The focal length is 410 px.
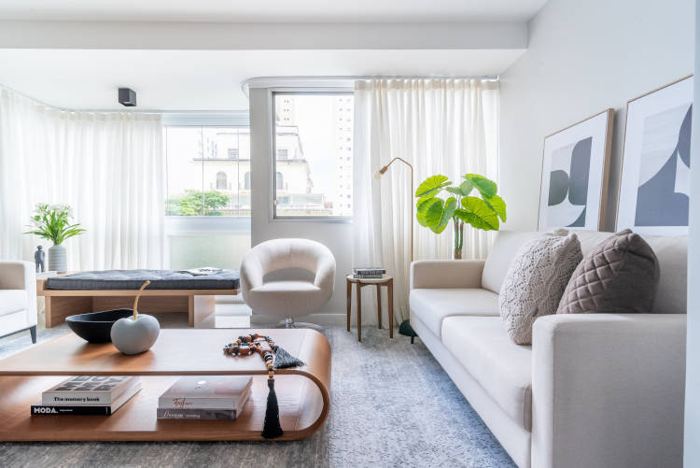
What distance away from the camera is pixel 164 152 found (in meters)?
5.20

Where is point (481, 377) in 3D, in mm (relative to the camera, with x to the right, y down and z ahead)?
(505, 554, 1593)

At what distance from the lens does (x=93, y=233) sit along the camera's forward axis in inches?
195

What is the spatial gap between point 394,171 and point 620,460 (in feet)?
10.0

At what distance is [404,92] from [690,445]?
355 cm

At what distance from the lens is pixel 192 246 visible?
17.2 feet

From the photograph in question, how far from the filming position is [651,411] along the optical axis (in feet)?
3.99

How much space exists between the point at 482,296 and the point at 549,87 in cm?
163

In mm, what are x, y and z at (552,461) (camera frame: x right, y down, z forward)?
(579, 653, 1185)

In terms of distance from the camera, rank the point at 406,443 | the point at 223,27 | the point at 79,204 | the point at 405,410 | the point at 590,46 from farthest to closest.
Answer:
1. the point at 79,204
2. the point at 223,27
3. the point at 590,46
4. the point at 405,410
5. the point at 406,443

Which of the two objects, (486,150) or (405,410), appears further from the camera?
(486,150)

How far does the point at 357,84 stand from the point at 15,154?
11.6ft

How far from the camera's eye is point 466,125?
158 inches

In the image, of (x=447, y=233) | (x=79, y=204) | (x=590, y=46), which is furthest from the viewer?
(x=79, y=204)

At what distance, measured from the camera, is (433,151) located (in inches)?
157

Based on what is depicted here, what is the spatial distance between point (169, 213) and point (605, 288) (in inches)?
198

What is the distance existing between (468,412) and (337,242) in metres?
2.35

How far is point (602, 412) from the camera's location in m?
1.20

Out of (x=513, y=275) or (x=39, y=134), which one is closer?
(x=513, y=275)

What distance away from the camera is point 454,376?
210 centimetres

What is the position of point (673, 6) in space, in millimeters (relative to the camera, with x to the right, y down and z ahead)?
(1463, -1030, 1869)

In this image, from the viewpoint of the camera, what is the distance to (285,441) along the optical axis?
5.70 ft

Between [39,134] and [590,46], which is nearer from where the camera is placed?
[590,46]
